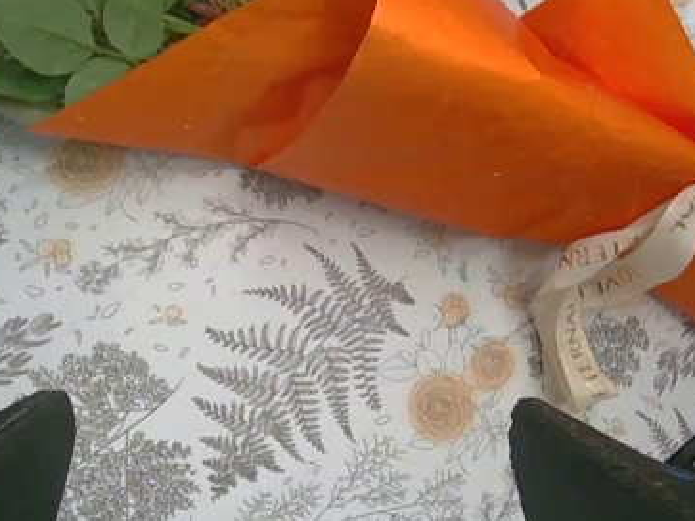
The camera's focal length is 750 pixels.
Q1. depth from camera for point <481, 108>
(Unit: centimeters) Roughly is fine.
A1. Its depth is about 33 cm.

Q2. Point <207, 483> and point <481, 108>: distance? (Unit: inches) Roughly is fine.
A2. 9 in or so.

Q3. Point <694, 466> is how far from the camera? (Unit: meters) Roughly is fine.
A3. The camera is 0.48 m from point <694, 466>.

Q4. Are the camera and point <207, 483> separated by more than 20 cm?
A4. Yes

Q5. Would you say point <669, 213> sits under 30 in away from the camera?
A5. Yes

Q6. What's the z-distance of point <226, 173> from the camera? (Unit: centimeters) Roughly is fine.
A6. It's roughly 41 cm from the lens.

